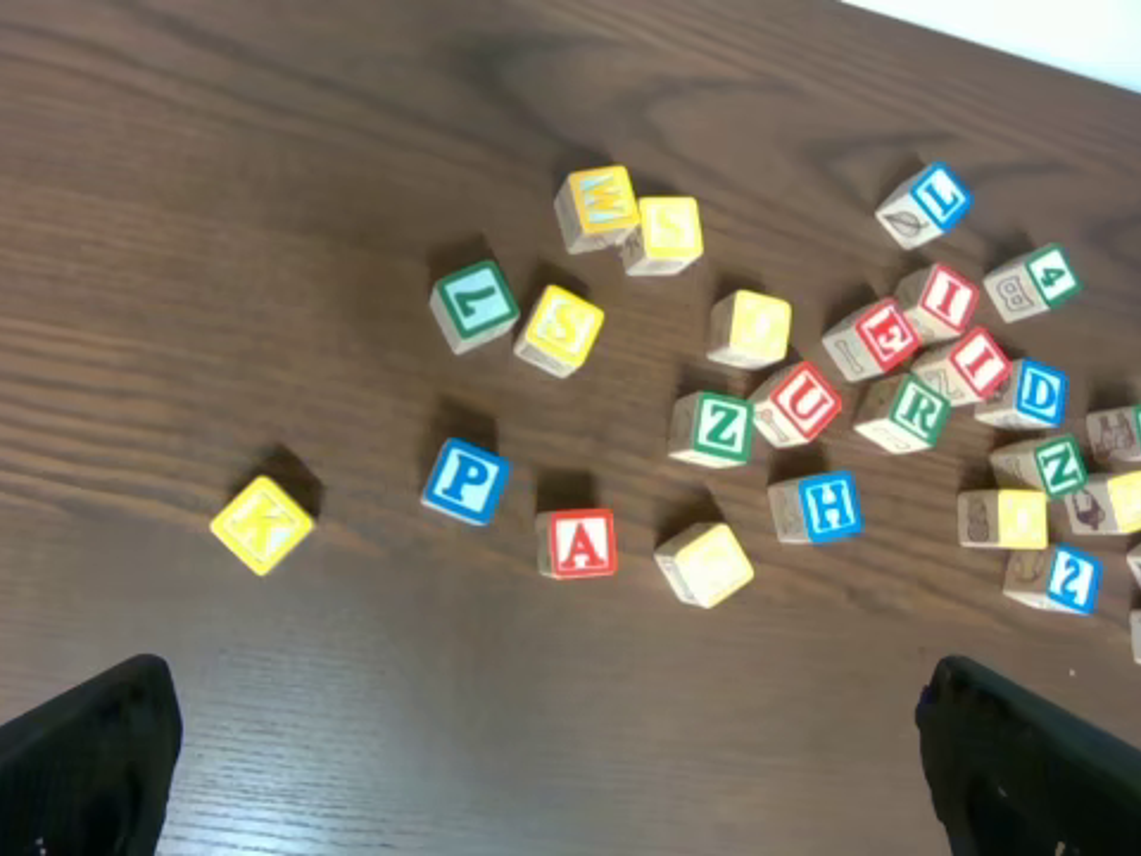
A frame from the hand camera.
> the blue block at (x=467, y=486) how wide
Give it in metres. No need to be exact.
0.03 m
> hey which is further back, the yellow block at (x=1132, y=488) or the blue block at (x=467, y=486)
the yellow block
